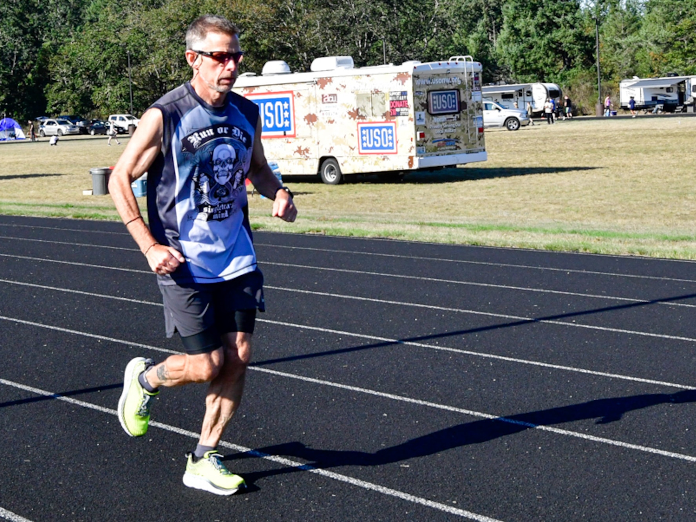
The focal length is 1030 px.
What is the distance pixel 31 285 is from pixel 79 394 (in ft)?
16.1

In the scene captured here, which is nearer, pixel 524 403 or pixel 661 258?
pixel 524 403

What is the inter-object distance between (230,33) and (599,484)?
268cm

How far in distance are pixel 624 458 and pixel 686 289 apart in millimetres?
5481

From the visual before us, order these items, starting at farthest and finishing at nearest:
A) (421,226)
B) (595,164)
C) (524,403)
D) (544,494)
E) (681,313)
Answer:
1. (595,164)
2. (421,226)
3. (681,313)
4. (524,403)
5. (544,494)

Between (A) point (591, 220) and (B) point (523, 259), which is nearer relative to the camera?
(B) point (523, 259)

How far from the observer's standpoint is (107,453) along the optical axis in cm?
543

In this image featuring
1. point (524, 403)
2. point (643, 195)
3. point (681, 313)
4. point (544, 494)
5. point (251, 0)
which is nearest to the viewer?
point (544, 494)

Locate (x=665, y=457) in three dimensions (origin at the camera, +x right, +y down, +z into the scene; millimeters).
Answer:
(1610, 996, 5211)

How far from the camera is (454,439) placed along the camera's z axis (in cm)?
556

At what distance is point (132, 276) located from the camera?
466 inches

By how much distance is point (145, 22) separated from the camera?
75.4 metres

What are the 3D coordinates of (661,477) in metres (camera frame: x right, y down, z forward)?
(1.50, 1.04, 4.91)

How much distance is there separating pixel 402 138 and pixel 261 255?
38.0 ft

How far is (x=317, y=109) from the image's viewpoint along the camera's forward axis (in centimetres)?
2548

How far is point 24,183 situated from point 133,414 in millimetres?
27813

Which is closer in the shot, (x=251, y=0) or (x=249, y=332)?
(x=249, y=332)

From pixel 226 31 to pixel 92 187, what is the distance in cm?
2293

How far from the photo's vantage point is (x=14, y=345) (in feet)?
26.7

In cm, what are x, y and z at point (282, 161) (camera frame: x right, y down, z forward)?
(-171, -257, 2664)

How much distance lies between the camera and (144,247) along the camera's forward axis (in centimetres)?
440

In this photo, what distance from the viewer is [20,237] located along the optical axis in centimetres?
1617

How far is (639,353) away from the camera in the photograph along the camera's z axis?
297 inches
